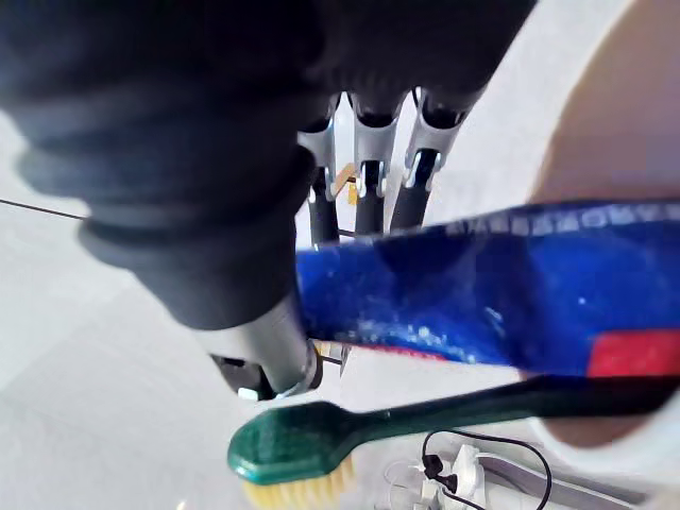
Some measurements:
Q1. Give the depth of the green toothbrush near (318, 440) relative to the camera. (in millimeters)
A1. Close to 82 mm.

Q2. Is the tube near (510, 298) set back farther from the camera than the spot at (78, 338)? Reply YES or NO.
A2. NO.

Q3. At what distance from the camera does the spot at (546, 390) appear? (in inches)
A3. 3.2 in.

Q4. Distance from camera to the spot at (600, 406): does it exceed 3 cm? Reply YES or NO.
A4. YES.

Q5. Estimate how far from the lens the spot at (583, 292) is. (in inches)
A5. Roughly 3.4 in.

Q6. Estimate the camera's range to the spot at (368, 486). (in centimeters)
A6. 88.3 cm from the camera.

